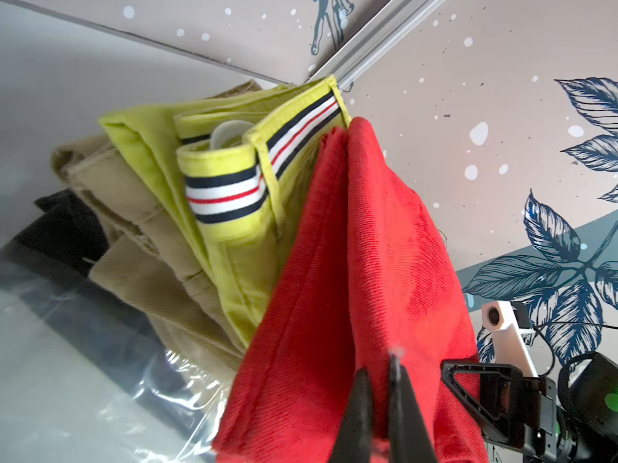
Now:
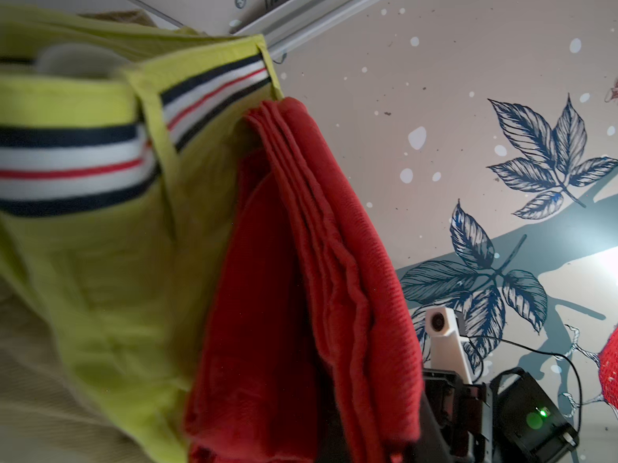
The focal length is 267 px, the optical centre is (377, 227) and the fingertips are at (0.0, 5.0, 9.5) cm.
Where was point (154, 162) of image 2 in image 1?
[265, 187]
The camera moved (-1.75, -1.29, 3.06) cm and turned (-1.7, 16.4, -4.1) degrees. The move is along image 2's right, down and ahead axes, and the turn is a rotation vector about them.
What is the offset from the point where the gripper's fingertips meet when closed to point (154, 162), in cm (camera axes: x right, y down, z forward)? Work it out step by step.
Same point in image 1: (265, 187)
Lens distortion: small
Corrected for the turn = (265, 187) rotated by (1.7, -16.4, 4.1) degrees = (163, 158)
Parallax in x = 163 - 154 = 9 px, too small to triangulate
Estimated depth ~ 8.2 cm
Right of the camera = (x - centre x) * depth / focal length = (154 - 377) * 8.2 / 267 = -6.8 cm
Down from the camera = (y - centre y) * depth / focal length = (162 - 227) * 8.2 / 267 = -2.0 cm
From the fingertips = (right, down, depth) - fingertips = (-6.8, -2.0, 8.2) - (0.0, 5.0, 9.5) = (-6.8, -7.0, -1.3) cm
Is that point where the fingertips would close? no
